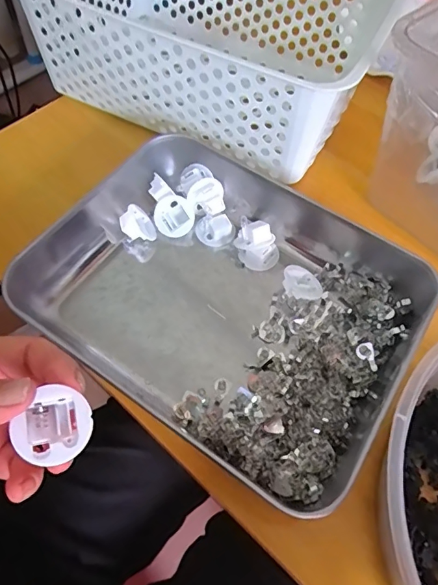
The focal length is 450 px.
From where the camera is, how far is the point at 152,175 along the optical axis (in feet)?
1.25

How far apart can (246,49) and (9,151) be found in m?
0.28

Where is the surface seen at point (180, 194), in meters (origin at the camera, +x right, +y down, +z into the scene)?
(-0.032, -0.082, 0.375)

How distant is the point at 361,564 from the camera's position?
269 millimetres

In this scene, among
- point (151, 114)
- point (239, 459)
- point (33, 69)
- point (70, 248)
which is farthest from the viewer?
point (33, 69)

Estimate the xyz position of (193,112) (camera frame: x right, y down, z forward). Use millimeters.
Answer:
(-21, -149, 373)

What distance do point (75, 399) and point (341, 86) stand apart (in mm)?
259

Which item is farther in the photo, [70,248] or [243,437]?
[70,248]

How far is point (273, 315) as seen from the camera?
344mm

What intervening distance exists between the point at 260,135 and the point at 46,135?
0.690ft

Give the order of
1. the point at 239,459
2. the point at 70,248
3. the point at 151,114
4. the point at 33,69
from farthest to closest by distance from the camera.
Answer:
1. the point at 33,69
2. the point at 151,114
3. the point at 70,248
4. the point at 239,459

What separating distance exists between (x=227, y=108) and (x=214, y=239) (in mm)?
102

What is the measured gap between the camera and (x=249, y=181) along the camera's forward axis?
1.223 feet

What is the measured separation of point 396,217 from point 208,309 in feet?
0.64

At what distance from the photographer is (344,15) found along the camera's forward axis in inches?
17.46

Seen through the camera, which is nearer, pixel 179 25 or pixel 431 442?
pixel 431 442

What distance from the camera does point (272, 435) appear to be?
294 mm

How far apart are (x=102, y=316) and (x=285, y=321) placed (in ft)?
0.45

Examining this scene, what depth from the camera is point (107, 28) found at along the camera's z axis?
0.34m

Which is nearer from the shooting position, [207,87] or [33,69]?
[207,87]

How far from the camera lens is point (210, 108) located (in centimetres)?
36.5

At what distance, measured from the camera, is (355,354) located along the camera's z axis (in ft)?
1.05

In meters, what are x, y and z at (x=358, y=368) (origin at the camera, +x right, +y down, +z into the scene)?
(0.096, 0.053, 0.315)
